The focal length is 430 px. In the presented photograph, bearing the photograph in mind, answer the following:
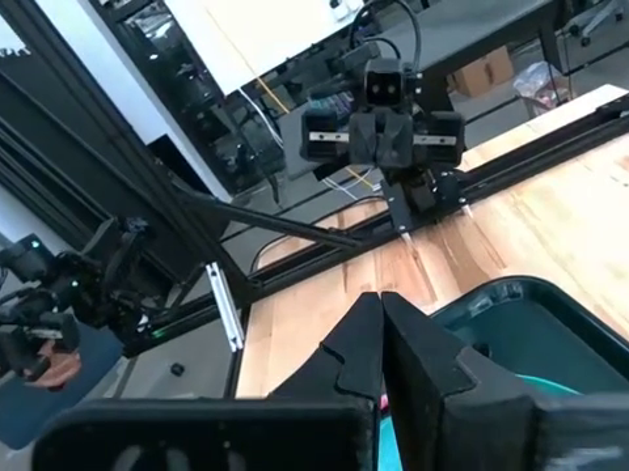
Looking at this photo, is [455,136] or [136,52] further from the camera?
[136,52]

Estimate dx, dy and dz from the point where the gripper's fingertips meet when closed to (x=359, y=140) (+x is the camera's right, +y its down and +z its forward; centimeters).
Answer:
(3.4, -12.6, 37.1)

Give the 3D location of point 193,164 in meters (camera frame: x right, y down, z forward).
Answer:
(-0.995, -0.592, 3.593)

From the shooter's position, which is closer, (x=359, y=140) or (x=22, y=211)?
(x=359, y=140)

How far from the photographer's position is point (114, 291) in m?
0.783

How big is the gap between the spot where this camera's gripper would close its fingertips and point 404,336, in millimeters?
30

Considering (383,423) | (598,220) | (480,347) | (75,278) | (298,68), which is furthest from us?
(298,68)

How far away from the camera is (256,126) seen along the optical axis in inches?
140.75

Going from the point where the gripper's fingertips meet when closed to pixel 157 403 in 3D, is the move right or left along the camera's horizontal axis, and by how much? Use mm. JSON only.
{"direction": "left", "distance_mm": 31}

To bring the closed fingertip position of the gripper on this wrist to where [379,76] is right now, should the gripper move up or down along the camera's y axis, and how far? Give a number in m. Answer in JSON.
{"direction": "up", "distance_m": 0.197}

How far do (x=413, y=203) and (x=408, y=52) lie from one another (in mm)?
579

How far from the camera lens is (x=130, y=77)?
3.308 meters

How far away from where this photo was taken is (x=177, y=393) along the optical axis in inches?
80.57

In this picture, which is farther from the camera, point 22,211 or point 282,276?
point 22,211

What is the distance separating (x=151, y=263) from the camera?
2.938m

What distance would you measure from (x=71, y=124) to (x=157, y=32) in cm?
113.1

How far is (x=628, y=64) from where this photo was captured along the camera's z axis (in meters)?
2.439

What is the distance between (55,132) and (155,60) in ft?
3.863

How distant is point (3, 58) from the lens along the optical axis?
8.471ft

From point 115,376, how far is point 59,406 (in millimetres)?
222

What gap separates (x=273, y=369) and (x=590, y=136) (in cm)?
60.3

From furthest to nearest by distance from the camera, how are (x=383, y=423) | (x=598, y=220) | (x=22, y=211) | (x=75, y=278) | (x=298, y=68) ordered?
1. (x=298, y=68)
2. (x=22, y=211)
3. (x=75, y=278)
4. (x=598, y=220)
5. (x=383, y=423)

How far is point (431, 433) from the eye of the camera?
0.210 feet

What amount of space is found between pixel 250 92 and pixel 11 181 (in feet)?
5.319

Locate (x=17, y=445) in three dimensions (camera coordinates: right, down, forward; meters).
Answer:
(-0.993, 0.706, 1.482)

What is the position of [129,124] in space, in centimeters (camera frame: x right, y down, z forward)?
(-26.6, -16.0, 63.0)

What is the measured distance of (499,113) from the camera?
2.690m
